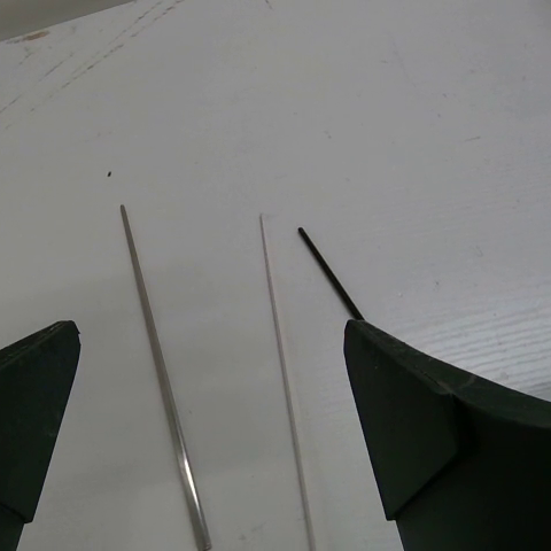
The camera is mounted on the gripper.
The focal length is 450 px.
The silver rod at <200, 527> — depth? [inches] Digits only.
9.2

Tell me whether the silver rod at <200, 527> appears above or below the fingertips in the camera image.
below

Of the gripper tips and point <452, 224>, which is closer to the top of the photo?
point <452, 224>

